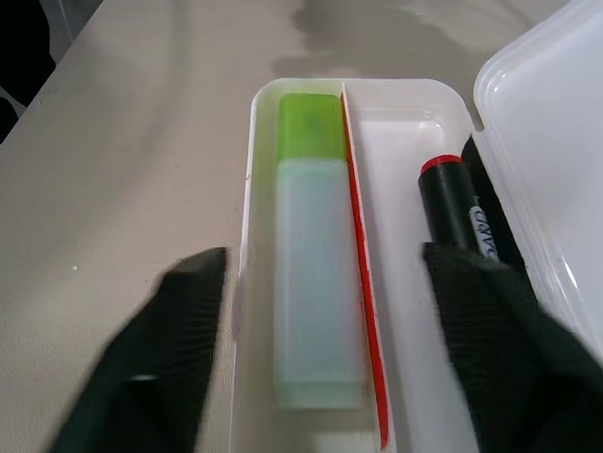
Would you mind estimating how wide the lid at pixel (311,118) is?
~1.0 in
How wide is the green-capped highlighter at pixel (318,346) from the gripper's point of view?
~1.1 in
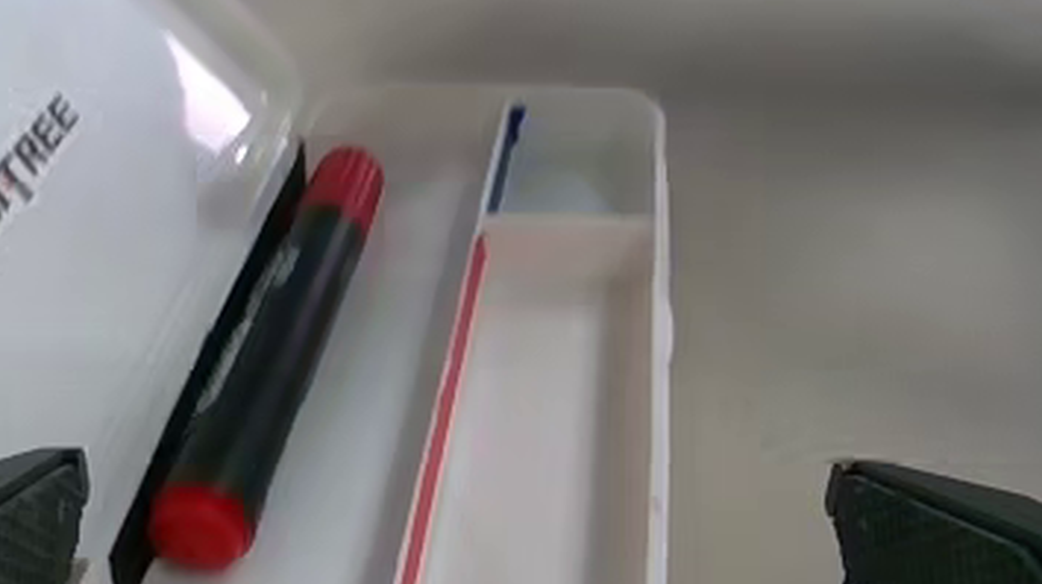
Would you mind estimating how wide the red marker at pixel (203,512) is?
~0.7 in
